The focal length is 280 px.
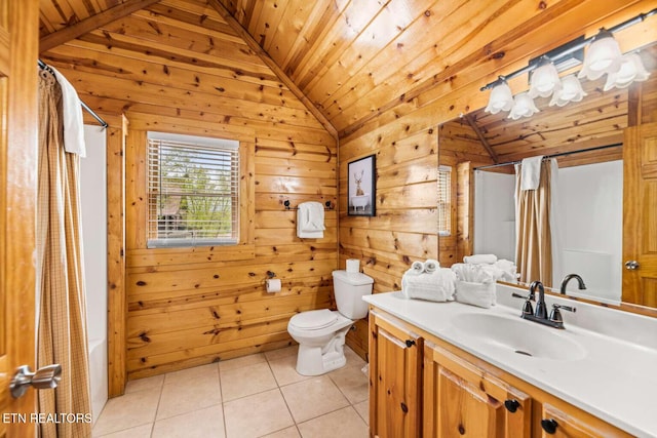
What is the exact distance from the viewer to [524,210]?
141 cm

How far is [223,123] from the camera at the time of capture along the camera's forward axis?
8.17ft

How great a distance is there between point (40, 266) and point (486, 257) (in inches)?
84.7

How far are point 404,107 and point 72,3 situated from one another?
242cm

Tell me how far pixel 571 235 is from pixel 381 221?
1.30m

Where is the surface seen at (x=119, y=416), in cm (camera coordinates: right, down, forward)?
(-138, 131, 182)

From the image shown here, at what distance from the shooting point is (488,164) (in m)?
1.57

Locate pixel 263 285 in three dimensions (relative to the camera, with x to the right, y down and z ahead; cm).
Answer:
(-63, 65, 267)

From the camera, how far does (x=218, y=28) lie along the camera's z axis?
2.48m

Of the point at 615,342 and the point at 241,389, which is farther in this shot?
the point at 241,389

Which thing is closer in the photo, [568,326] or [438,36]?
[568,326]

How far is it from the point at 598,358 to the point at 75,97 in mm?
2408

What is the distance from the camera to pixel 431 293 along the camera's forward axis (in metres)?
1.52

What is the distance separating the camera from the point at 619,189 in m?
1.11

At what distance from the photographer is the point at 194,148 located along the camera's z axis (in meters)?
2.43

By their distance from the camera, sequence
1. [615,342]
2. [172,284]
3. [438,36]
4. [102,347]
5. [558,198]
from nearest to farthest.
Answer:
[615,342]
[558,198]
[438,36]
[102,347]
[172,284]

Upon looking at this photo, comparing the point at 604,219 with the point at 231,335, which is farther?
the point at 231,335

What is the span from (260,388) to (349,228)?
1.58 m

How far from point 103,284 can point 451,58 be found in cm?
275

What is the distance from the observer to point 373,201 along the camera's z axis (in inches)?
96.1

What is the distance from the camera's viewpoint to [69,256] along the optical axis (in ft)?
4.18

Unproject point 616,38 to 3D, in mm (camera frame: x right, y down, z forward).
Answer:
(1124, -705, 1075)

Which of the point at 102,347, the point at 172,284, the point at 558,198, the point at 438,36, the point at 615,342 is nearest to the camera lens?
the point at 615,342
